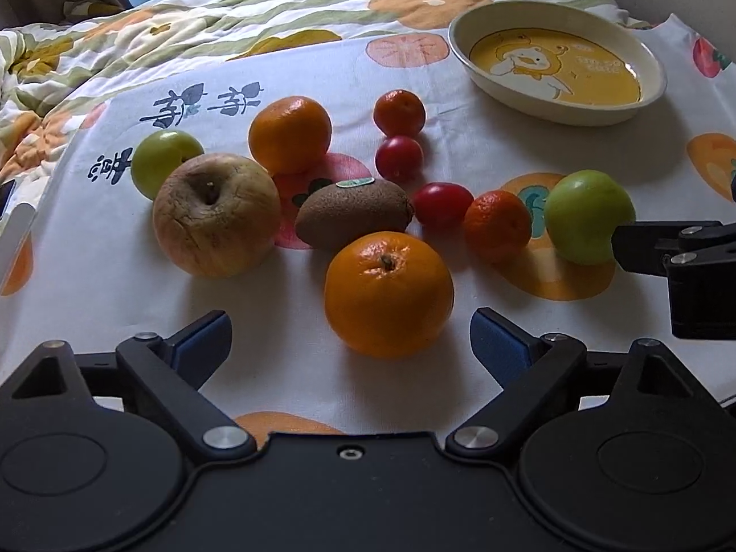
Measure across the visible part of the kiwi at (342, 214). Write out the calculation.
Physical span ≈ 6.4 cm
Edge pixels: (295, 229), (407, 195)
Span in the image = √((407 − 295)² + (229 − 195)²) = 117 px
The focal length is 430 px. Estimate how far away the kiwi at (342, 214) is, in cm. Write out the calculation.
Depth = focal length × physical span ÷ span in the image = 430 × 6.4 ÷ 117 = 23.5 cm
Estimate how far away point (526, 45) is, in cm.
36.6
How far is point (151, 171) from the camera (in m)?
0.27
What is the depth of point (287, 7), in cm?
94.9
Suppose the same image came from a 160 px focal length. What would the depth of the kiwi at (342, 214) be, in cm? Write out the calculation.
Depth = focal length × physical span ÷ span in the image = 160 × 6.4 ÷ 117 = 8.8 cm
